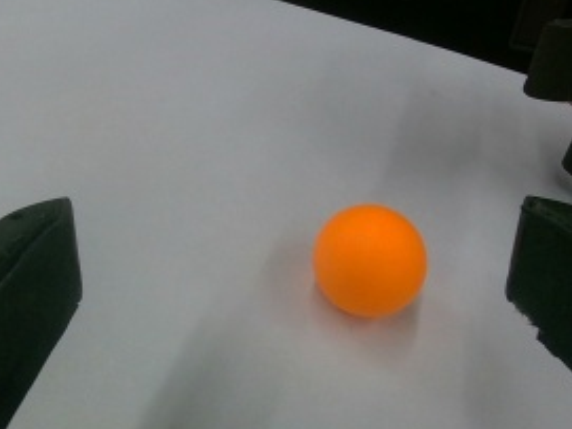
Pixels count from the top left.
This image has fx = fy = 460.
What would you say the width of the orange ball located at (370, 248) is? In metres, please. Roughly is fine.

Maybe 0.04m.

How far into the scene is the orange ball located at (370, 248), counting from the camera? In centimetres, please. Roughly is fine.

15cm or so.

